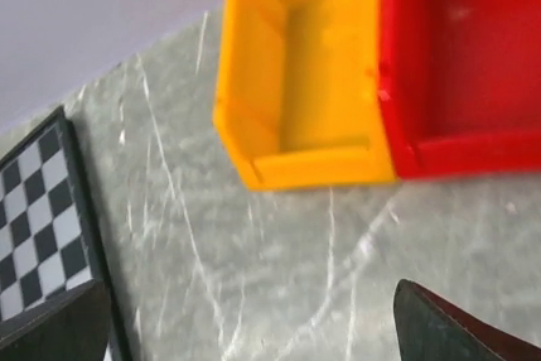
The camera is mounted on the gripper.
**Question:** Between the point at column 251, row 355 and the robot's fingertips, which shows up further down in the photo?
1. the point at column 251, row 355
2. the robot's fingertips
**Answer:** 1. the point at column 251, row 355

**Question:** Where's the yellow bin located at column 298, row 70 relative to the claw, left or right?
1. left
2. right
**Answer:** 2. right

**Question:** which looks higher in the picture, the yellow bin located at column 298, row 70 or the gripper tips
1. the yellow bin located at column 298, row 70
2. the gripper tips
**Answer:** 1. the yellow bin located at column 298, row 70

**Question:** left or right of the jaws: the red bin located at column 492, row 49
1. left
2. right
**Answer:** 2. right

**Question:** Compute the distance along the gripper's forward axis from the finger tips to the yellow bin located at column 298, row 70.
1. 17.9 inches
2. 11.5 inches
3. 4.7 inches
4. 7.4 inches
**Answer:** 2. 11.5 inches

